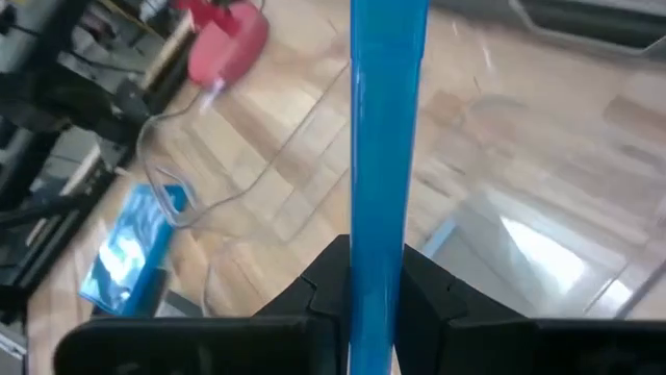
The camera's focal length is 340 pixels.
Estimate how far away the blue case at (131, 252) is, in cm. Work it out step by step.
Physical span ≈ 14.2 cm
Opposite edges: (103, 308), (157, 203)
Span in pixels = √((157 − 103)² + (308 − 203)²) = 118 px
Distance from the camera = focal length × physical span / span in pixels = 340 × 14.2 / 118 = 40.9 cm
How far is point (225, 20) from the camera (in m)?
0.485
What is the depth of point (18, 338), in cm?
54.1
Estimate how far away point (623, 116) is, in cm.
21.1
